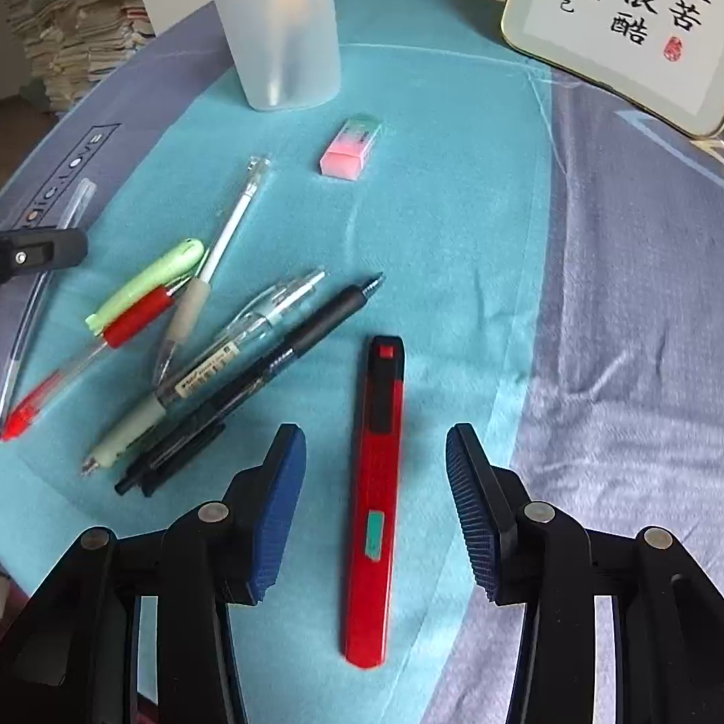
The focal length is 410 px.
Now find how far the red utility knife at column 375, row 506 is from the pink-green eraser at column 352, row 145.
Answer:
about 170 millimetres
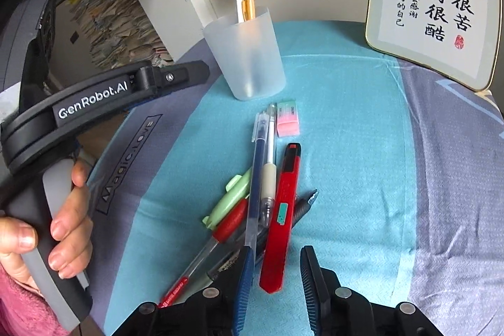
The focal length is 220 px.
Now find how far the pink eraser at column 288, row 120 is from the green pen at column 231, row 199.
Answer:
about 88 millimetres
